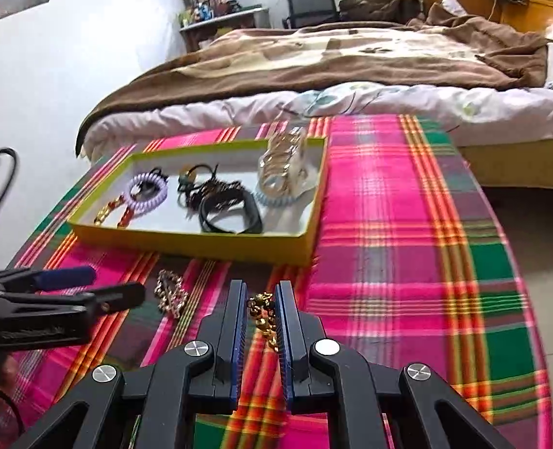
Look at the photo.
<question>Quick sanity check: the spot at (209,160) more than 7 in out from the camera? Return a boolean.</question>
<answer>True</answer>
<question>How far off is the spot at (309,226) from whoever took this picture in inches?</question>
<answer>8.5</answer>
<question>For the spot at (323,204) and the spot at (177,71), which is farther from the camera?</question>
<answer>spot at (177,71)</answer>
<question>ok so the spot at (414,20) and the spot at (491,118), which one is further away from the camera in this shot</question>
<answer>spot at (414,20)</answer>
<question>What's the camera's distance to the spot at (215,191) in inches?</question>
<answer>11.8</answer>
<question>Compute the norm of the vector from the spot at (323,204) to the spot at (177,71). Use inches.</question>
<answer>35.8</answer>
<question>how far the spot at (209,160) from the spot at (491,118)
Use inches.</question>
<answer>25.3</answer>
